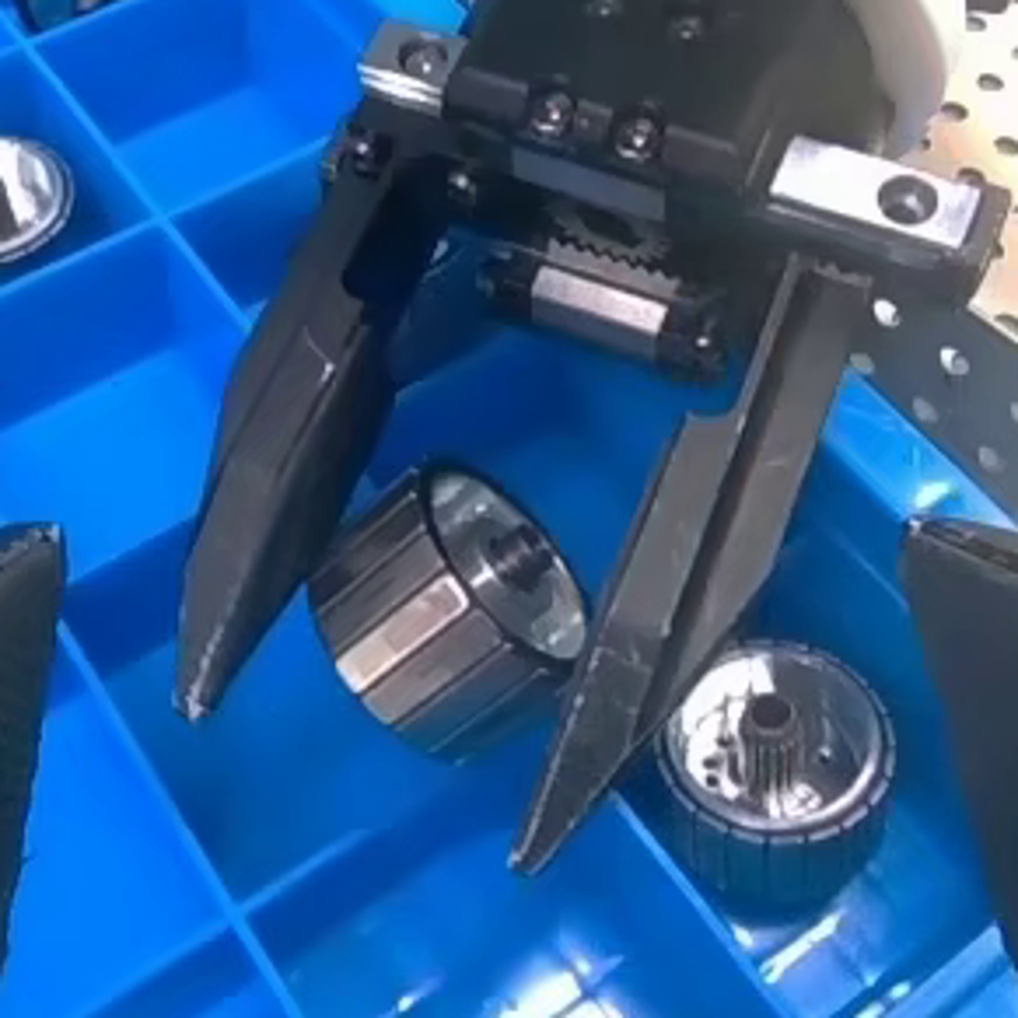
Hey, how wide's the flanged metal roller at (449, 603)?
A. 0.180 m
B. 0.061 m
C. 0.035 m
D. 0.105 m

C.

How far does the flanged metal roller at (449, 603) lie from the point of view of this shot?
A. 0.081 m
B. 0.179 m

B.

